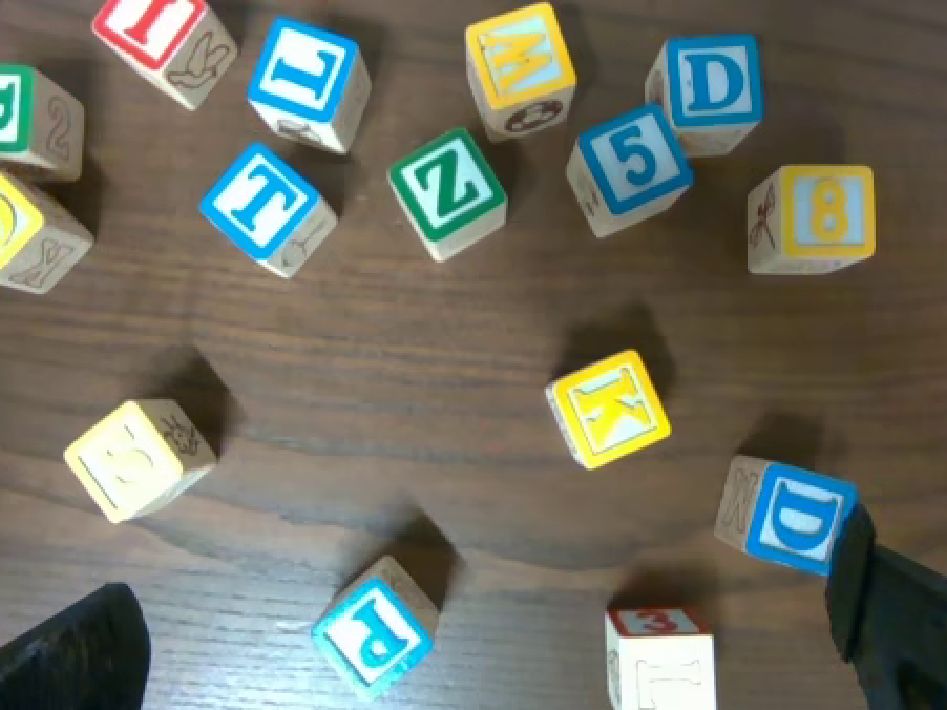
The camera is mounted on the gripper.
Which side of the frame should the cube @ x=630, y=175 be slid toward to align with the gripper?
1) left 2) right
1)
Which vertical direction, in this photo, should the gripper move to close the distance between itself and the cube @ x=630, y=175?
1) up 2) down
1)
